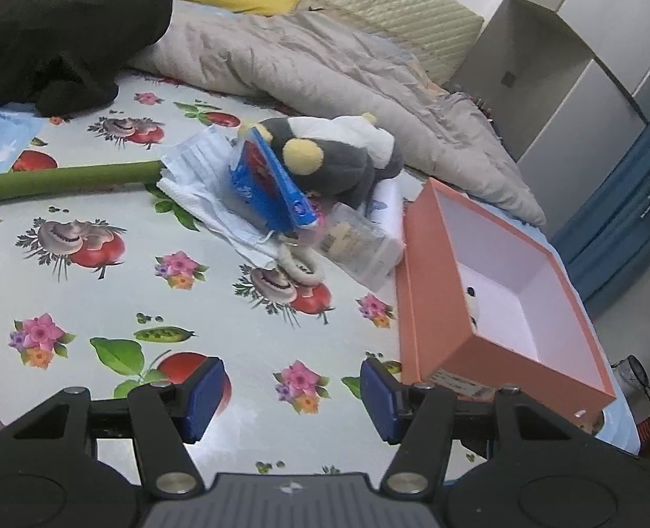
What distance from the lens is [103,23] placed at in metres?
0.491

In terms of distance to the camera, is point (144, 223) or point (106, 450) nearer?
point (106, 450)

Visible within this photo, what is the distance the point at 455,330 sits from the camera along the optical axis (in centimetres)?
39.0

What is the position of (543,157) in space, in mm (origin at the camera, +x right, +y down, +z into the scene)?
(1287, -625, 1992)

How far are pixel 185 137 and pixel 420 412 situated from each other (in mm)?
613

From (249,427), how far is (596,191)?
2742 millimetres

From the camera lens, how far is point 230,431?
314 millimetres

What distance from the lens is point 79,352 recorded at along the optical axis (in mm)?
291

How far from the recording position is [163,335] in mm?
348

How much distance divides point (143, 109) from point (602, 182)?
269.6 cm

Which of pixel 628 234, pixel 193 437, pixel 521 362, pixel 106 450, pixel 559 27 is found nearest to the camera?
pixel 193 437

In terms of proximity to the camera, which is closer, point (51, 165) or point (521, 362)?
point (521, 362)

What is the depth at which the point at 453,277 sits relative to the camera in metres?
0.435

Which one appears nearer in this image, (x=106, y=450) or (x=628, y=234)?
(x=106, y=450)

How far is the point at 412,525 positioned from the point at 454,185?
1.011 metres

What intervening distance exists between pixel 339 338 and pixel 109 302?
257mm

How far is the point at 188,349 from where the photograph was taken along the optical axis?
350 millimetres

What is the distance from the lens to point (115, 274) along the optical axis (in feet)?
1.202

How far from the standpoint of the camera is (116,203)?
1.432ft

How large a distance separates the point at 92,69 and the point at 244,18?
0.916 m

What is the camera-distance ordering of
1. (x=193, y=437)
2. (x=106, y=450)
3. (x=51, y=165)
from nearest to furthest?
(x=193, y=437) < (x=106, y=450) < (x=51, y=165)

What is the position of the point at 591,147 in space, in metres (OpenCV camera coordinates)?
(1.648, -0.720, 1.935)

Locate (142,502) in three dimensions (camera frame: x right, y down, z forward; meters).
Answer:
(-0.029, 0.039, 0.050)
